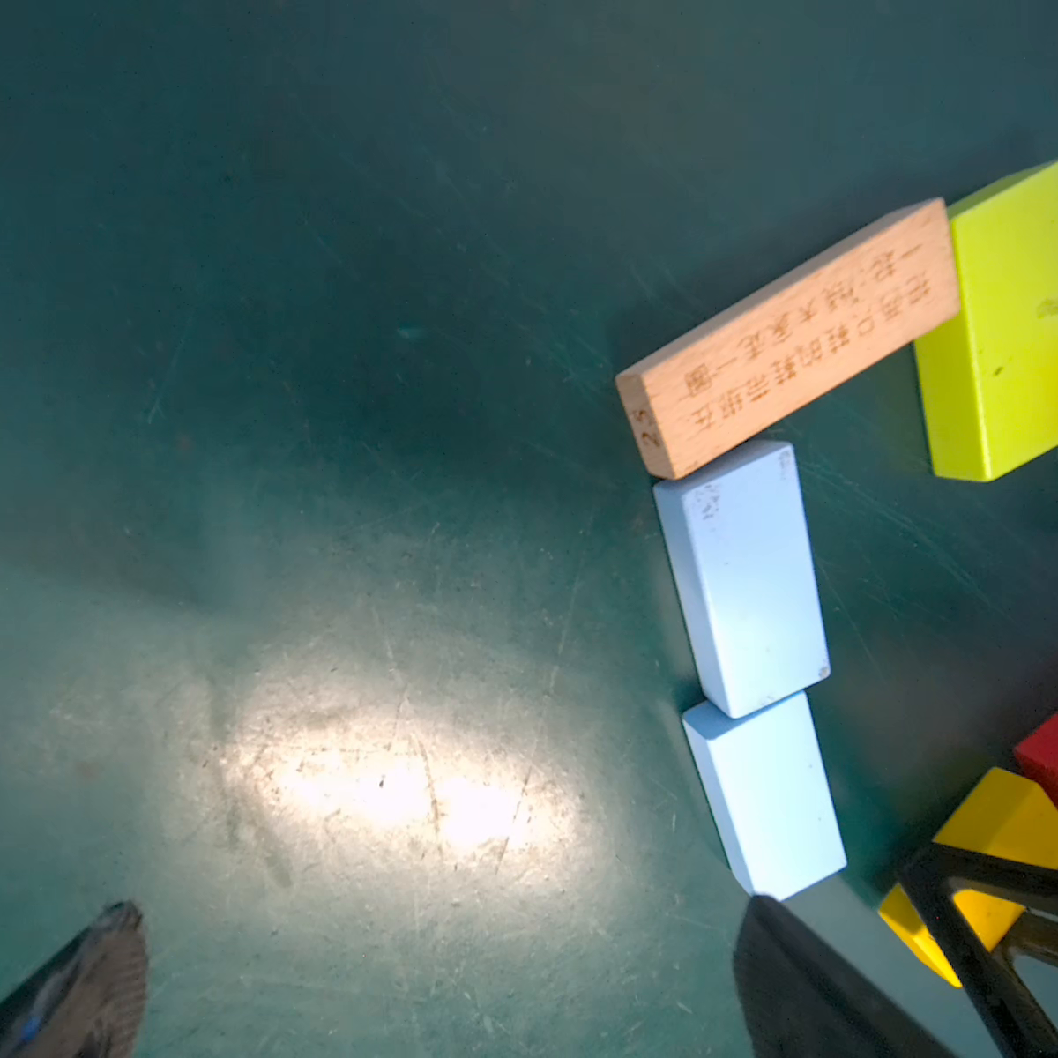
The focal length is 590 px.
Question: A tool is carried from the tan block at pixel [793, 337] straight over to the lime block at pixel [1008, 320]. Does it head right or left in the picture?
Answer: right

Question: Slicing the image top to bottom at a point between the tan block at pixel [793, 337] and the lime block at pixel [1008, 320], would the lime block at pixel [1008, 320] be in the left or right half?
Answer: right

